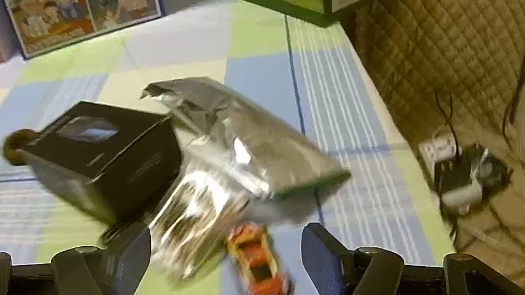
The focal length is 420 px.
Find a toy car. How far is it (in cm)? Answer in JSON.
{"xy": [265, 285], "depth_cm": 24.3}
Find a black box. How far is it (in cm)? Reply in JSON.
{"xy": [111, 159], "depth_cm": 27.5}
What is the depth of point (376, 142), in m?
0.352
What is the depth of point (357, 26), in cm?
68.0
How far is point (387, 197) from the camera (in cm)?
30.3
